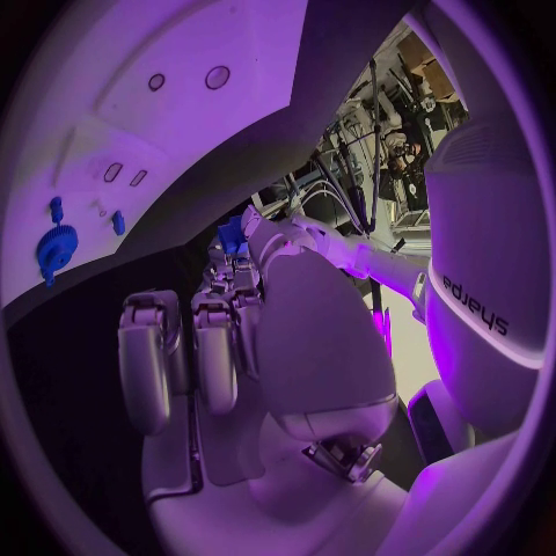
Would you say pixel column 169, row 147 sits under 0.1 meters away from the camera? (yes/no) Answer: No
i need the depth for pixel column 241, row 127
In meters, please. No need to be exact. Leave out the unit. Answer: 0.18
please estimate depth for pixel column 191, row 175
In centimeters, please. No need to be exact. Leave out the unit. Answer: 22
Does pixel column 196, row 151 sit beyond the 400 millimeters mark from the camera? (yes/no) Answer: No
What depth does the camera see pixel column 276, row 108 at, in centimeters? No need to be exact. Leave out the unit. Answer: 17
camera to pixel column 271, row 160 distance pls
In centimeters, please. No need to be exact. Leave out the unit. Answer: 36
